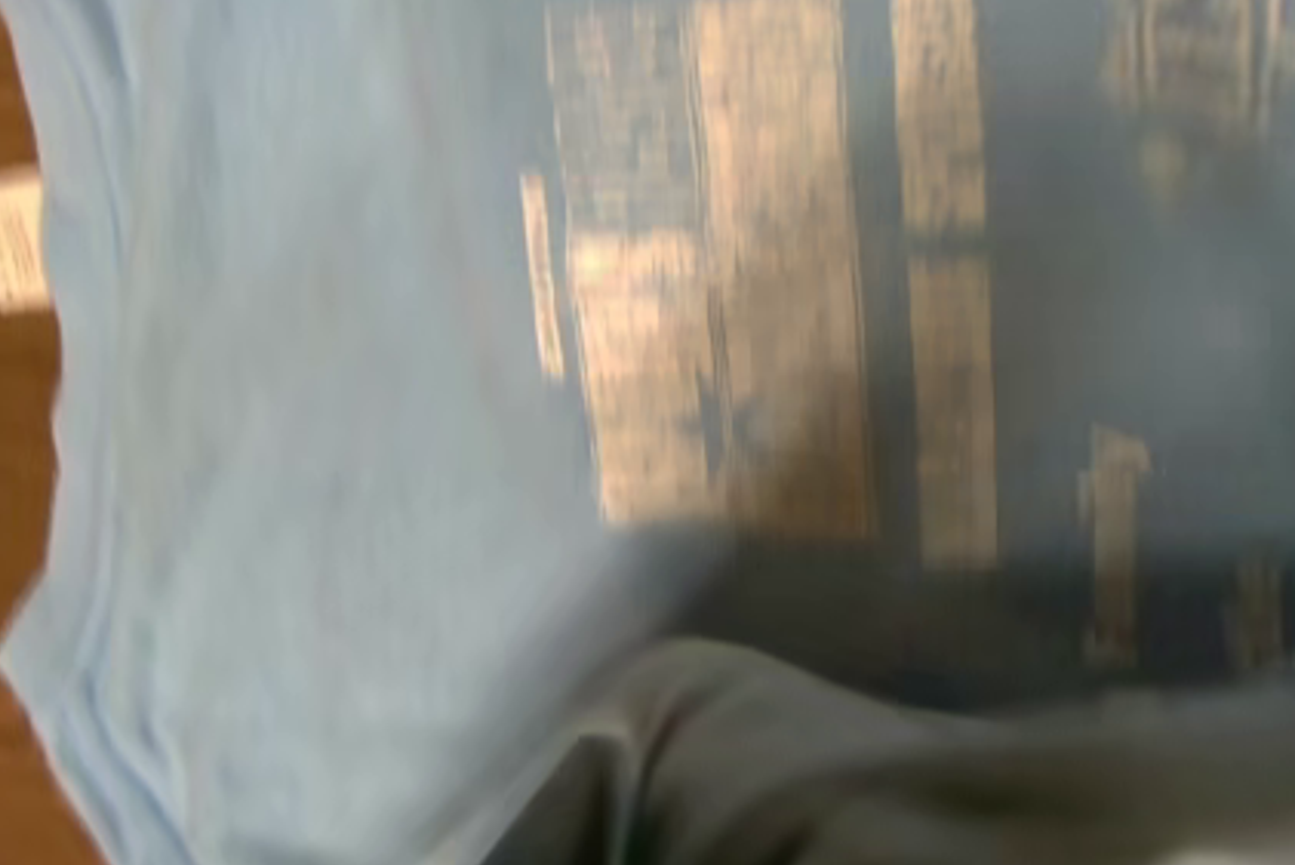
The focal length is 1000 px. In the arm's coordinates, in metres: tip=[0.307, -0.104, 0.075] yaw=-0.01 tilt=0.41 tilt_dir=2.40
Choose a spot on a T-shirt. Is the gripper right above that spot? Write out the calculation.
T-shirt: at (958, 284)
Spot straight below the gripper: (845, 556)
Error right in the picture ≈ 0.016 m
Error up in the picture ≈ 0.046 m
Picture right, in the arm's axes = (cos(yaw), sin(yaw)) = (cos(-0.01), sin(-0.01)) = (1.000, -0.010)
Picture up, in the arm's axes = (-sin(yaw), cos(yaw)) = (0.010, 1.000)
Move = error right · picture right + error up · picture up = 0.016 · (1.000, -0.010) + 0.046 · (0.010, 1.000) = (0.016, 0.046) m
Goal = tip + move = (0.307, -0.104) + (0.016, 0.046) = (0.323, -0.058) m
Distance to move = √(0.016² + 0.046²) = 0.049 m
Lined up (within 0.02 m)? 0.049 ≥ 0.02, so no
